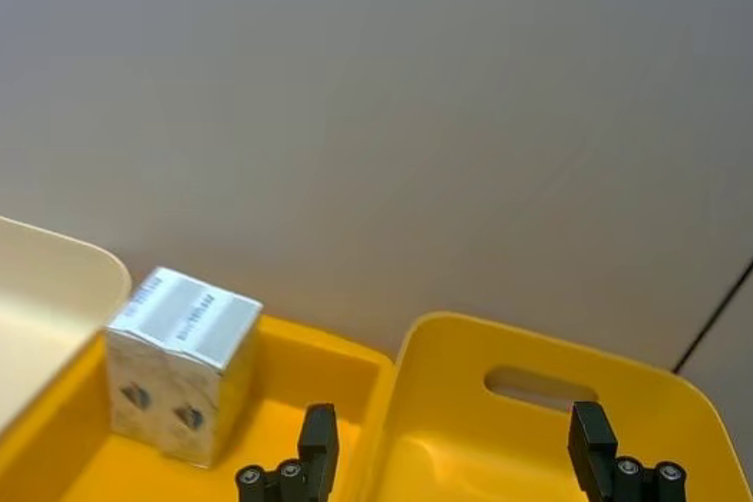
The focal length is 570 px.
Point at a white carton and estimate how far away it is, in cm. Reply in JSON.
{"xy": [180, 343], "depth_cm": 30.8}
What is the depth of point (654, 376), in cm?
36.7
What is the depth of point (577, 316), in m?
0.354
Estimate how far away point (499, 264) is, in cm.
34.1
